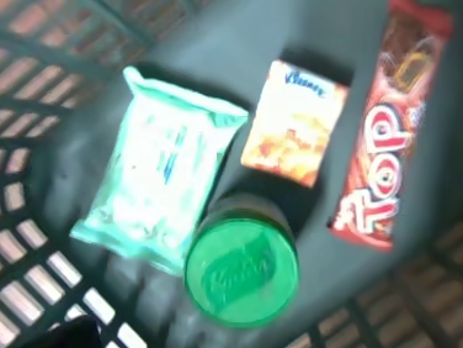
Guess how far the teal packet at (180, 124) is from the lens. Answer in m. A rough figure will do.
Around 0.26 m.
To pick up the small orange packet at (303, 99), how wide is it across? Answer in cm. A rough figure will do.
roughly 5 cm
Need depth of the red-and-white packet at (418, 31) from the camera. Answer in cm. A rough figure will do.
It's roughly 28 cm from the lens.
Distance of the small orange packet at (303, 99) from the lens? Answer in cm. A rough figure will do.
Maybe 26 cm.
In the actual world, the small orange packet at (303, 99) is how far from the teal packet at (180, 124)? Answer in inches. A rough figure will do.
Around 3 in, point to point.
